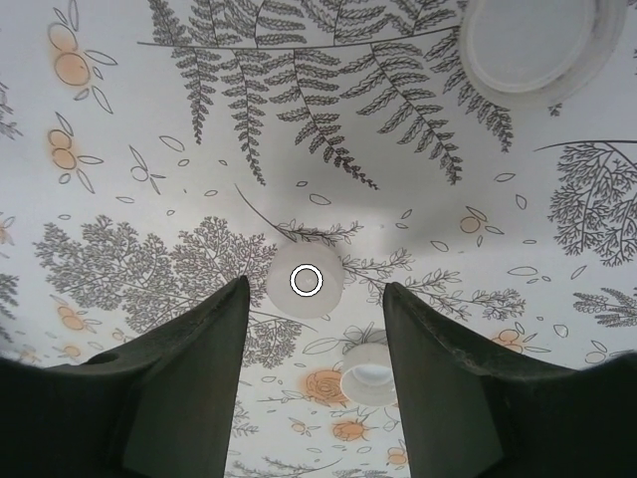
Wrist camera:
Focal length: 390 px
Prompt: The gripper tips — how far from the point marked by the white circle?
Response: 0.007 metres

